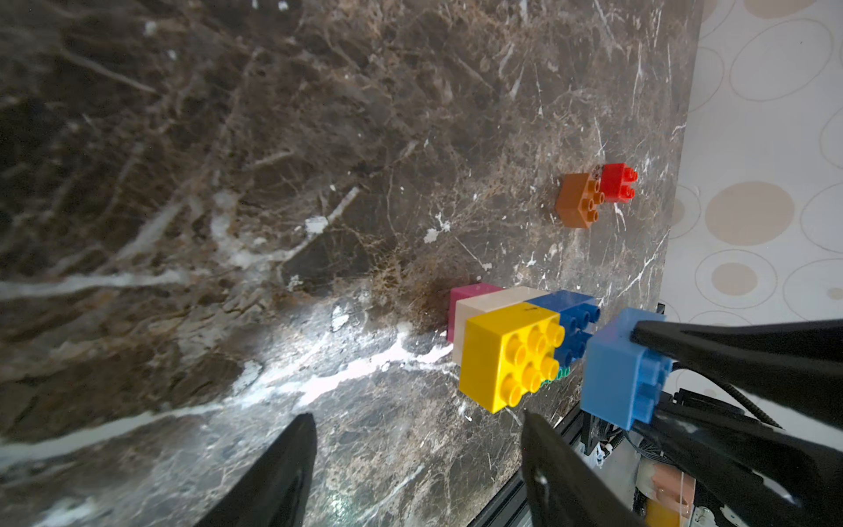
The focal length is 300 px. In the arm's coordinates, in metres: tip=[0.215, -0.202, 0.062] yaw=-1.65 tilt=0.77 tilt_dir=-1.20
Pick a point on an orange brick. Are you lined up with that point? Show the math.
Orange brick: at (578, 201)
Spot straight below the gripper: (341, 366)
Error right in the image ≈ 0.197 m
Error up in the image ≈ 0.073 m
Image right, in the arm's axes = (cos(yaw), sin(yaw)) = (cos(-1.65), sin(-1.65)) = (-0.079, -0.997)
Image up, in the arm's axes = (-sin(yaw), cos(yaw)) = (0.997, -0.079)
Move = error right * image right + error up * image up = 0.197 * (-0.079, -0.997) + 0.073 * (0.997, -0.079) = (0.057, -0.202) m
Goal = tip + move = (0.215, -0.202) + (0.057, -0.202) = (0.272, -0.404) m
Length of the move = sqrt(0.057^2 + (-0.202)^2) = 0.210 m
Lined up (within 0.02 m)? 0.210 >= 0.02, so no
